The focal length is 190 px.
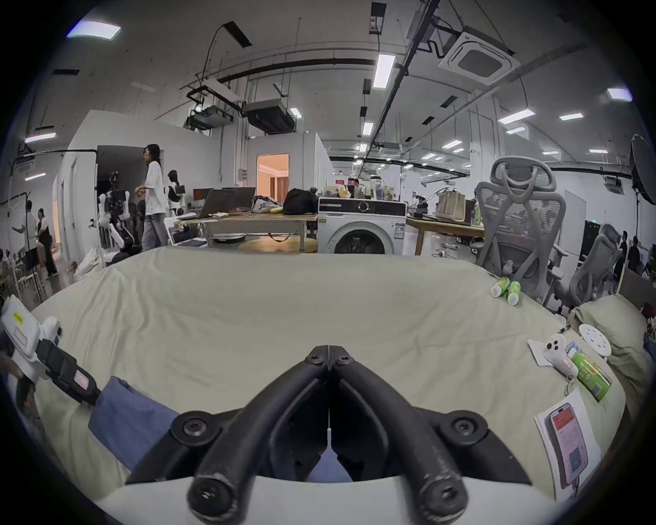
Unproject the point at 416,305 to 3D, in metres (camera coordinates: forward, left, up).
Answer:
(0.472, -0.234, -0.112)

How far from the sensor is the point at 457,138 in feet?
16.917

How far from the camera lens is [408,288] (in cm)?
56.9

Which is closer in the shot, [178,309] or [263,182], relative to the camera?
[178,309]

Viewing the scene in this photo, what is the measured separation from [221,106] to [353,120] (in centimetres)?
486.8

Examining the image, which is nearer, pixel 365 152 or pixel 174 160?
pixel 174 160

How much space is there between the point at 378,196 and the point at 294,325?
1.133 metres

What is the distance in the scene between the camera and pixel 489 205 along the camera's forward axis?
74.5 cm

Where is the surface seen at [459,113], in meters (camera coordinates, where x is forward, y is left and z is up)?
(4.407, -4.576, 5.189)

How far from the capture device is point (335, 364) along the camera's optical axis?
0.085 m

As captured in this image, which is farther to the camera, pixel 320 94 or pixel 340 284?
pixel 320 94

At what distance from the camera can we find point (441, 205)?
1262 mm

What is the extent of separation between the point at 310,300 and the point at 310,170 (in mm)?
6038

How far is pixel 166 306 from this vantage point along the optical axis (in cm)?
39.2

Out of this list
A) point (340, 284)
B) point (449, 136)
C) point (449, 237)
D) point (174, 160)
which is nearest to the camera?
point (340, 284)

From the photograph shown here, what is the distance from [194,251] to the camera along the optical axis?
930 mm

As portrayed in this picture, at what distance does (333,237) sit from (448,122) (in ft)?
25.680

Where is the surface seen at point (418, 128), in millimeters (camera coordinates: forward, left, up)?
(6381, -3849, 5696)

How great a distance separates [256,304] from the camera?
0.458 metres

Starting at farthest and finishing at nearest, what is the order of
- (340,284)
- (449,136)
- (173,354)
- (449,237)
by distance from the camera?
(449,136), (449,237), (340,284), (173,354)

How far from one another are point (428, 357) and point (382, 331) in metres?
0.111

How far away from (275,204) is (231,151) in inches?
209.65

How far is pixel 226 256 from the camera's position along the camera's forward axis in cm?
85.6
